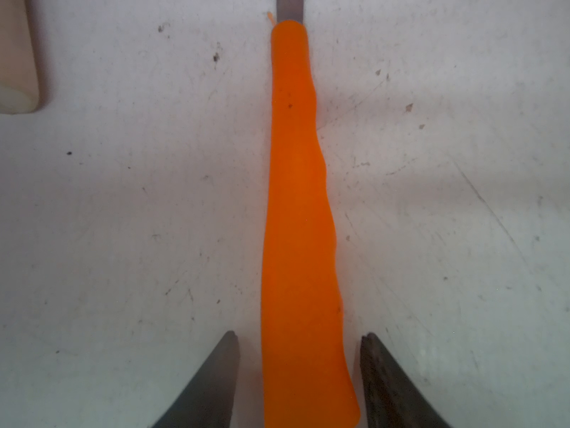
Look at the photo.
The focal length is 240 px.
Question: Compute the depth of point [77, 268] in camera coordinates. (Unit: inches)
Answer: 4.2 in

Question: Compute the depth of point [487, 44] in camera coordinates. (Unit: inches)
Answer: 3.9 in

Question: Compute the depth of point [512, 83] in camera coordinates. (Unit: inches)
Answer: 3.8 in

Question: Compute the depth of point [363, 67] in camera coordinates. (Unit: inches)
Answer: 4.0 in

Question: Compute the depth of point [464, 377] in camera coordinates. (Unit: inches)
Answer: 3.6 in

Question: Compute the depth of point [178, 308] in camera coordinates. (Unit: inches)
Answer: 4.0 in

